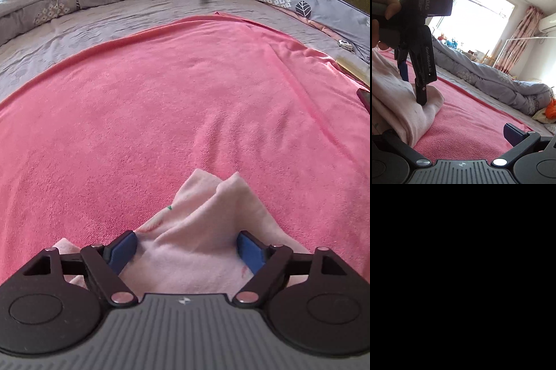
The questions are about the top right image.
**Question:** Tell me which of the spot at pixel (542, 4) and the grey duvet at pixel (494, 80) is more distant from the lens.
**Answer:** The spot at pixel (542, 4)

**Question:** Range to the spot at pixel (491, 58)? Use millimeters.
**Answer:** Around 2513 mm

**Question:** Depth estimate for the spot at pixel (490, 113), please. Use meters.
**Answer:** Around 0.513 m

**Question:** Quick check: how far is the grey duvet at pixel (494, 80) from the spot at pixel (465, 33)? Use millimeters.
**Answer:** Around 2320 mm

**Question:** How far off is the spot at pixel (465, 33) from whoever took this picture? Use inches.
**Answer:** Around 117.3 in

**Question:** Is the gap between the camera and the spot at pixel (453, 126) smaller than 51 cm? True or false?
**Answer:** True

